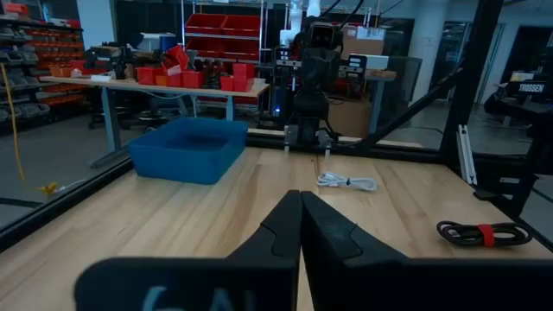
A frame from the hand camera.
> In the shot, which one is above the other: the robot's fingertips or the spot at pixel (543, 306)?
the robot's fingertips
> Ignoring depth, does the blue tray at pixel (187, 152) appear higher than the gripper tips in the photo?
yes
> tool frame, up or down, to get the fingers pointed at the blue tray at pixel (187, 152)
down
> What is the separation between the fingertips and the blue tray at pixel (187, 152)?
44 cm
